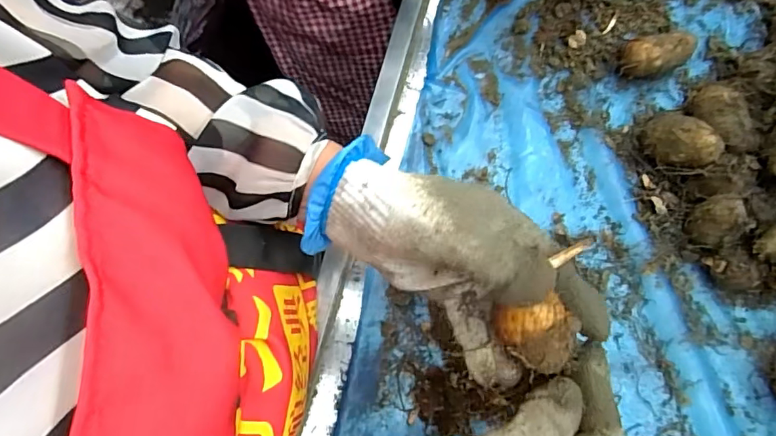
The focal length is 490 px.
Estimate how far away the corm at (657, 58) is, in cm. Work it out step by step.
Opposite edges: (618, 59), (695, 48)
Physical span ~ 7.3 cm
Apparent span = sqrt((695 - 618)**2 + (59 - 48)**2) = 78 px
Depth = focal length * physical span / apparent span = 490 * 7.3 / 78 = 45.9 cm
